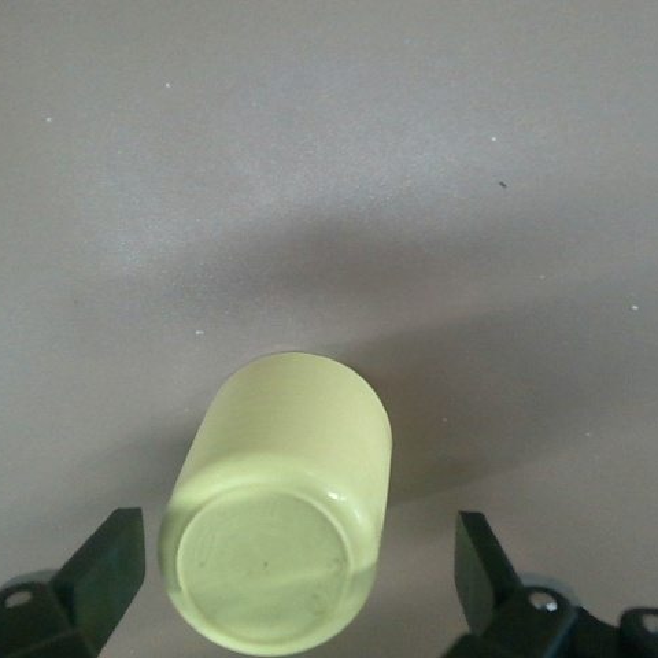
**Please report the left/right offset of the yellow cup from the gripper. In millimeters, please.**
6 left

